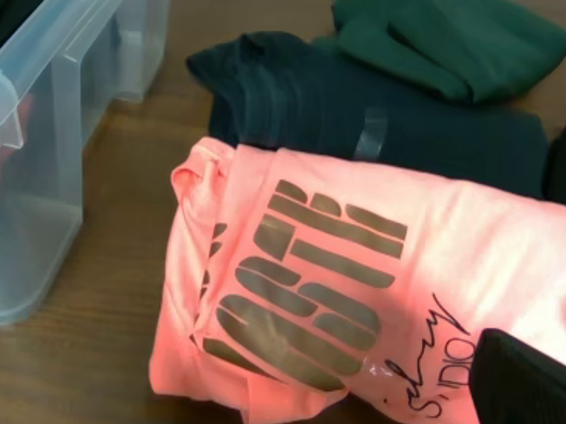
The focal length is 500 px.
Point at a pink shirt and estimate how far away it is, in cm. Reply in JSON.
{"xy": [367, 293], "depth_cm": 20.1}
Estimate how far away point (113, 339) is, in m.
0.230
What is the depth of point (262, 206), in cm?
22.6
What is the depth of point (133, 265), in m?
0.257
